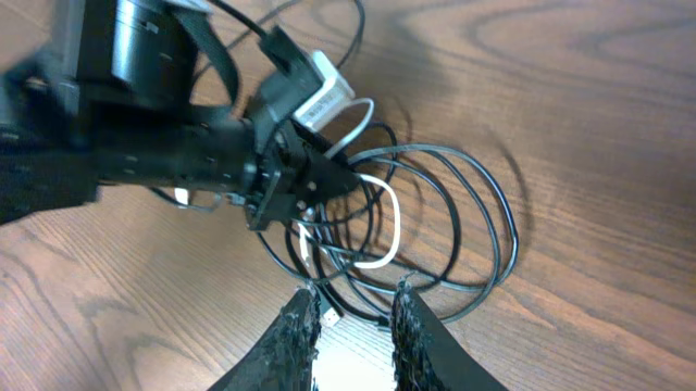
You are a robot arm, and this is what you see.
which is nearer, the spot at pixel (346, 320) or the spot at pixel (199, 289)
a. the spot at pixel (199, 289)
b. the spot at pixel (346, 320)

b

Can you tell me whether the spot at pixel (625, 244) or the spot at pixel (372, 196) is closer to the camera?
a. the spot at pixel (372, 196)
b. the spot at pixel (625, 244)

b

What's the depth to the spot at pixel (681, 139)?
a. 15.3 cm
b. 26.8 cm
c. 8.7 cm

b

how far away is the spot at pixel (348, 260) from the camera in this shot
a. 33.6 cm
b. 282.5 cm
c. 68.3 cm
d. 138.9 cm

a

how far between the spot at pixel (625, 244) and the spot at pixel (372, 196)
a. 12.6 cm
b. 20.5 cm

b

